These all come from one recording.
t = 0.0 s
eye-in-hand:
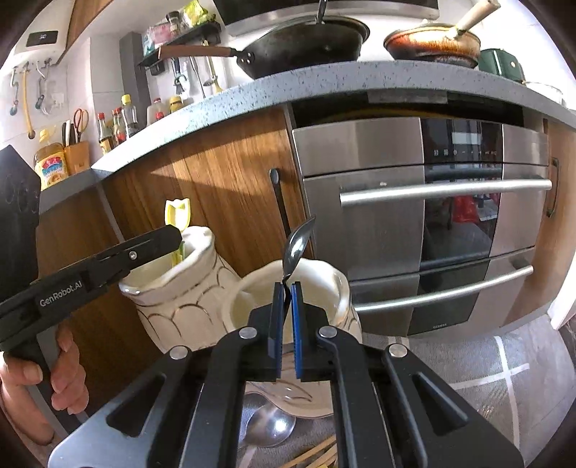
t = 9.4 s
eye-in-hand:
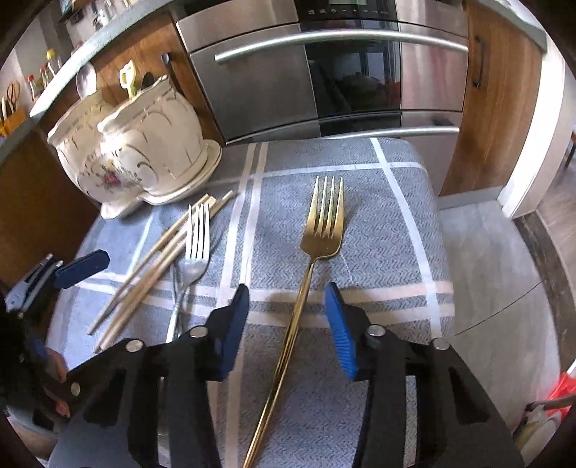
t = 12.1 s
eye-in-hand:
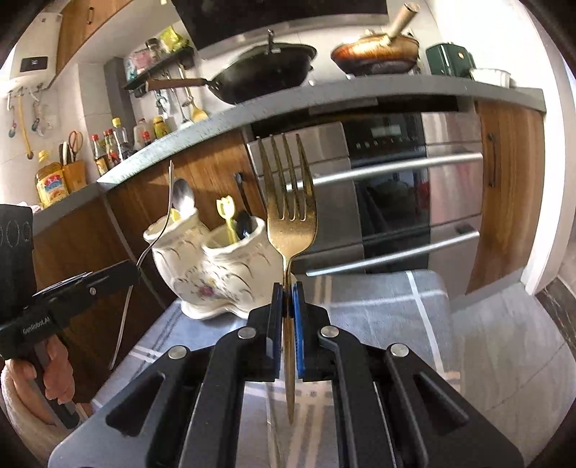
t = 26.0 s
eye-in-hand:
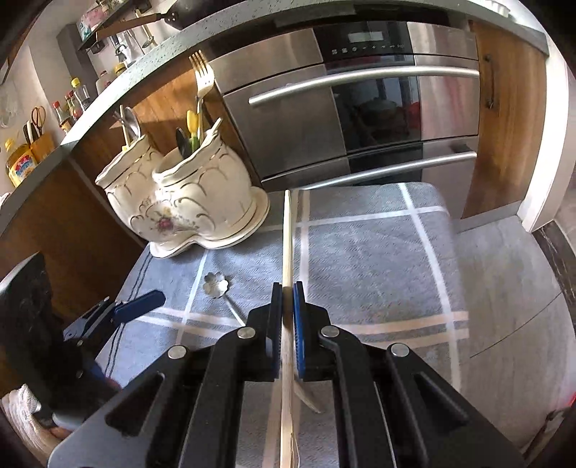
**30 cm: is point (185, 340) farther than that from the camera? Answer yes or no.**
no

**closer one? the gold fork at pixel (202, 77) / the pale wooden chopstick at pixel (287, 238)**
The pale wooden chopstick is closer to the camera.

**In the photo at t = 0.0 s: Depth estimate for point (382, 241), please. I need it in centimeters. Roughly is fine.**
About 36 cm.

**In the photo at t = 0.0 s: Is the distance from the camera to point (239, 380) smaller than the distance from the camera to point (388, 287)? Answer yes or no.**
yes

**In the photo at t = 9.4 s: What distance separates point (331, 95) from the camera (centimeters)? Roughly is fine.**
The depth is 37 cm.

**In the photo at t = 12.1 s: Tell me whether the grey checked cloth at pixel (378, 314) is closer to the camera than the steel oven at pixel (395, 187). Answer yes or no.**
yes

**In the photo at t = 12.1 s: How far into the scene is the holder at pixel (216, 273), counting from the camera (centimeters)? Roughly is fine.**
The holder at pixel (216, 273) sits about 24 cm away.

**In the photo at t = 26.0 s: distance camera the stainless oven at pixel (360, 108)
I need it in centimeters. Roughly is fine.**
Close to 38 cm.

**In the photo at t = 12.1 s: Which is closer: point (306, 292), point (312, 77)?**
Pretty sure it's point (306, 292).

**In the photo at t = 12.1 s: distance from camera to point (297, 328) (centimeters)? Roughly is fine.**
It's 8 cm away.

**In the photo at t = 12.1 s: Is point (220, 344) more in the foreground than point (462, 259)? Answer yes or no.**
yes

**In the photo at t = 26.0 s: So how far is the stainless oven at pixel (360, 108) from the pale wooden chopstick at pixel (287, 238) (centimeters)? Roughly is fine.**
It comes to 38 cm.

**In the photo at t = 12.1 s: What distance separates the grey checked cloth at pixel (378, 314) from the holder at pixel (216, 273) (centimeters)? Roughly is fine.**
Around 20 cm, point to point.

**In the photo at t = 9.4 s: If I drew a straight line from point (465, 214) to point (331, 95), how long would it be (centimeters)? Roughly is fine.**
Straight line: 75 cm.

